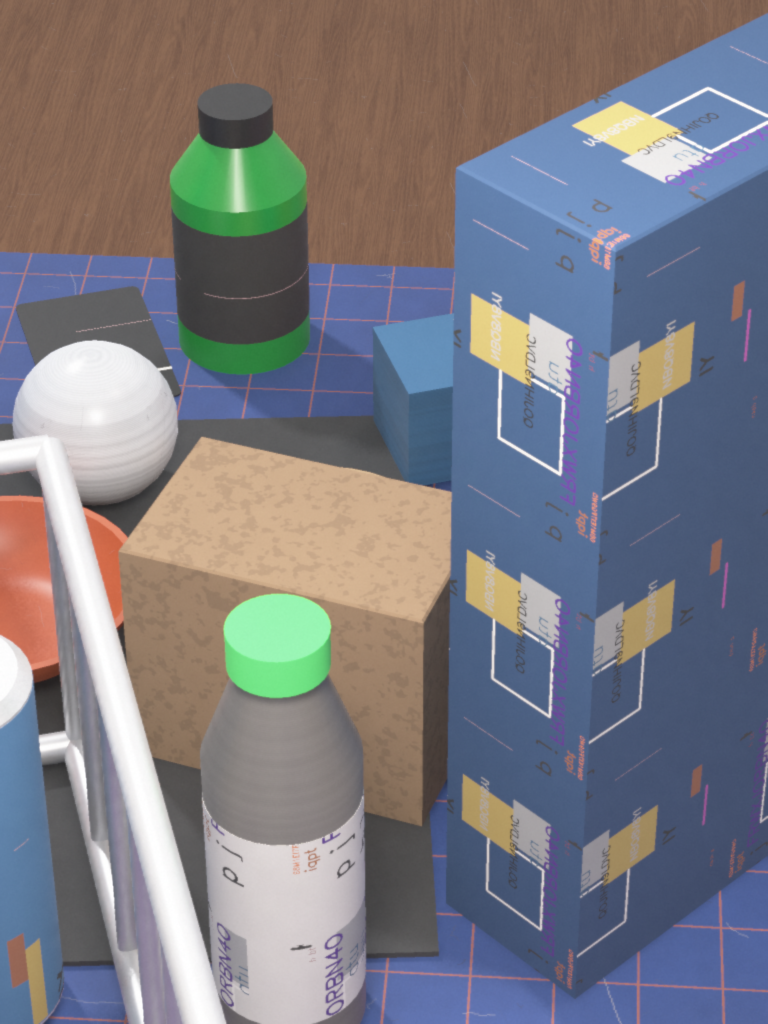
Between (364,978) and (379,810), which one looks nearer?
(364,978)

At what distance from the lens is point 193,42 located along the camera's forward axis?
3174 millimetres

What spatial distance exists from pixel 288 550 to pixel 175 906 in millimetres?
216

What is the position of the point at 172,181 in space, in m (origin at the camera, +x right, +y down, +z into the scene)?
(-0.085, -0.134, 1.137)

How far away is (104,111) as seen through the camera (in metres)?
3.050

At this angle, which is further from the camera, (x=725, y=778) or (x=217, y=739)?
(x=725, y=778)

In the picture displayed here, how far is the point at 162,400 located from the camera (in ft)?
3.503

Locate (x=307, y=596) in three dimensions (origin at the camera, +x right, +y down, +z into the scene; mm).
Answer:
(-25, 27, 906)

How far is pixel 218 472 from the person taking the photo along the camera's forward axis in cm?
95.8

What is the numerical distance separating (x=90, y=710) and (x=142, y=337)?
12.82 inches

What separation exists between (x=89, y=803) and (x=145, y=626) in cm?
6.3

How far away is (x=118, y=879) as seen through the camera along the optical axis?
0.869 m

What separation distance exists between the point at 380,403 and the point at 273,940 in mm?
333

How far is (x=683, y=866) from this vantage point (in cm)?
90.1

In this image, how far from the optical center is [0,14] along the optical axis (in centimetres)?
322.9

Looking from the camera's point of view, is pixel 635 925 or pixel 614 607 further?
pixel 635 925

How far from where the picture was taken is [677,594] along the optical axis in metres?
0.821
